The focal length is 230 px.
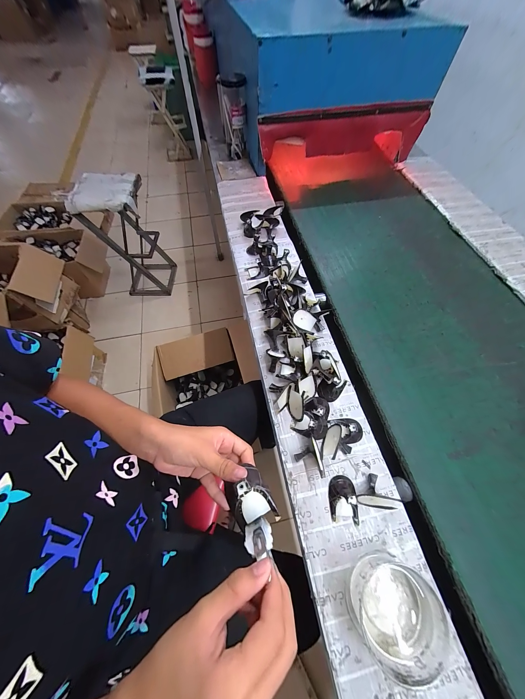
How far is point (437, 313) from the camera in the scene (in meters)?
0.644

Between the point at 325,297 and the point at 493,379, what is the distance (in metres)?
0.456

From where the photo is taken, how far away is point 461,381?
54.9 centimetres

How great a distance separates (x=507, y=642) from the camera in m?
0.353

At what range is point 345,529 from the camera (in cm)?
40.0

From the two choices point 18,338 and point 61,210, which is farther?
point 61,210

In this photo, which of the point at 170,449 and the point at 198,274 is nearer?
the point at 170,449

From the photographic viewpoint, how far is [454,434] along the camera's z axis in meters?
0.495

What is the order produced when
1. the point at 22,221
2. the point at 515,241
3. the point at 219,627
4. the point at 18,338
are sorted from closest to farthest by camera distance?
1. the point at 219,627
2. the point at 18,338
3. the point at 515,241
4. the point at 22,221

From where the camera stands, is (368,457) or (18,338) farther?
(368,457)

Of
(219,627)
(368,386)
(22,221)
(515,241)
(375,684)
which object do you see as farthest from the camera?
(22,221)

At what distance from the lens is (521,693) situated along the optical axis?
0.330m

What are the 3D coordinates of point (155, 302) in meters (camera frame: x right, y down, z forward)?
(-0.779, -0.342, 1.669)

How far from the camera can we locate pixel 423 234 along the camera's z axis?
810 mm

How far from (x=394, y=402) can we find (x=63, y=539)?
579mm

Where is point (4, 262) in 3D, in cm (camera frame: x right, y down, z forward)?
(-137.7, -46.4, 122.1)

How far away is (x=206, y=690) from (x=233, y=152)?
4.699 feet

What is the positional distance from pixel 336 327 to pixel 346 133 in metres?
0.814

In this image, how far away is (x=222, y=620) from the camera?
18.1 centimetres

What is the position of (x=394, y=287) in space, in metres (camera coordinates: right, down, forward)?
(0.390, -0.185, 0.676)

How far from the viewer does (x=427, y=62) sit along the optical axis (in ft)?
2.876

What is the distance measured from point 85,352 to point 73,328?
0.475 ft

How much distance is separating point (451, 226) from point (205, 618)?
1.159 m
